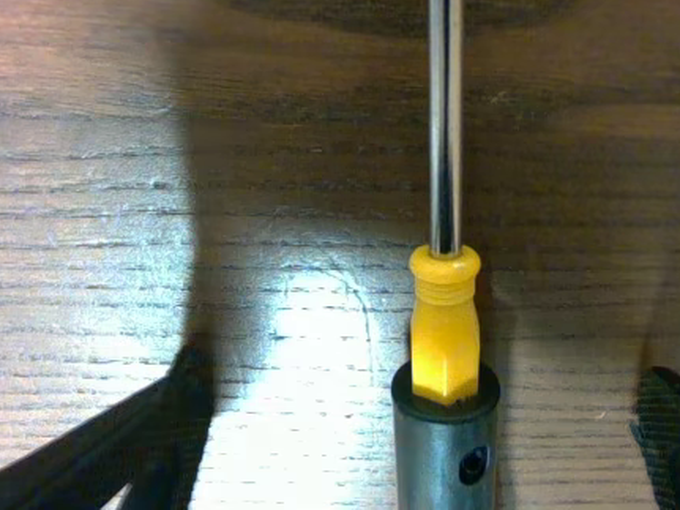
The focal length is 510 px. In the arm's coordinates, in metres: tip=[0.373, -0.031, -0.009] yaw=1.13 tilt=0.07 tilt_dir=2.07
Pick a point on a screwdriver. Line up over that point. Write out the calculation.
Screwdriver: pixel (445, 386)
Going straight down, the gripper lands at: (417, 411)
Error right in the image ≈ 0.004 m
Error up in the image ≈ 0.015 m
Image right, in the arm's axes = (cos(yaw), sin(yaw)) = (cos(1.13), sin(1.13)) = (0.427, 0.904)
Image up, in the arm's axes = (-sin(yaw), cos(yaw)) = (-0.904, 0.427)
Move = error right × image right + error up × image up = 0.004 × (0.427, 0.904) + 0.015 × (-0.904, 0.427) = (-0.012, 0.010) m
New position = tip + move = (0.373, -0.031) + (-0.012, 0.010) = (0.361, -0.021) m
Length of the move = √((-0.012)² + 0.010²) = 0.016 m
Lined up to begin with (within 0.02 m)? 0.016 < 0.02, so yes
